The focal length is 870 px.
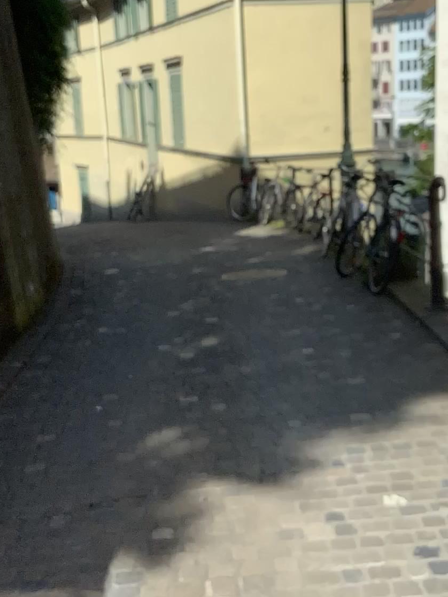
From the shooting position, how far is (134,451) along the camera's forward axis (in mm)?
3975

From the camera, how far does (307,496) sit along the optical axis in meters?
3.33

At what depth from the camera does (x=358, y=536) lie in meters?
2.98

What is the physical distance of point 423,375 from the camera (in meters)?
4.75

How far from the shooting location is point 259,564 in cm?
286

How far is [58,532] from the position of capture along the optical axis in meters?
3.23

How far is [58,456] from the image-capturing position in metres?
4.01

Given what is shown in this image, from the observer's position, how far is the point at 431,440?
3797 mm
